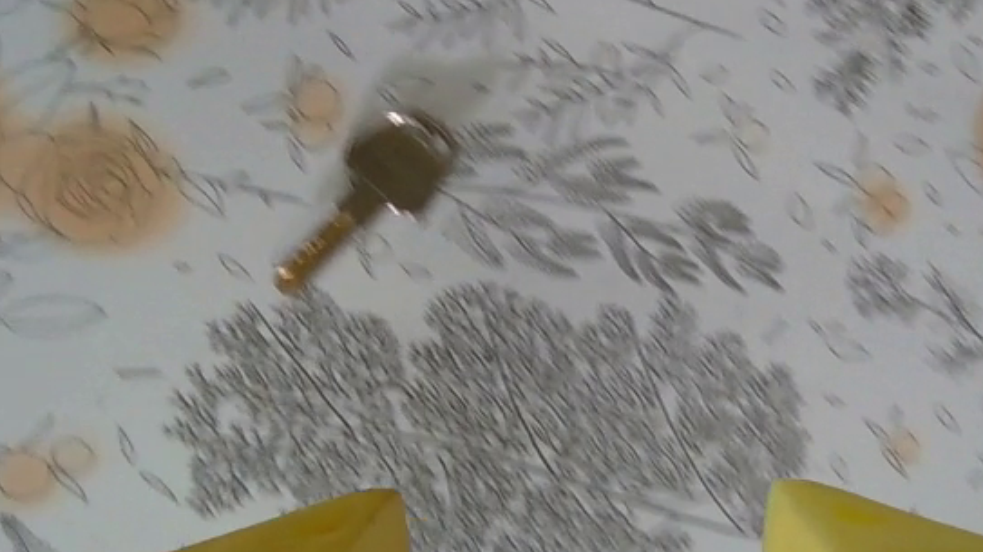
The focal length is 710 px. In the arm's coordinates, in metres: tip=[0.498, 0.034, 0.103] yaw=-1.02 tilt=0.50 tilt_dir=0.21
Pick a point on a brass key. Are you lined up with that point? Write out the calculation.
Brass key: at (379, 189)
Where the gripper would land: (525, 408)
Gap right in the image: about -0.034 m
Gap up in the image: about 0.054 m
Image right, in the arm's axes = (cos(yaw), sin(yaw)) = (cos(-1.02), sin(-1.02)) = (0.523, -0.852)
Image up, in the arm's axes = (-sin(yaw), cos(yaw)) = (0.852, 0.523)
Move = gap right * image right + gap up * image up = -0.034 * (0.523, -0.852) + 0.054 * (0.852, 0.523) = (0.028, 0.057) m
Goal = tip + move = (0.498, 0.034) + (0.028, 0.057) = (0.526, 0.091) m
Length of the move = sqrt(0.028^2 + 0.057^2) = 0.064 m
Lined up (within 0.02 m)? 0.064 >= 0.02, so no
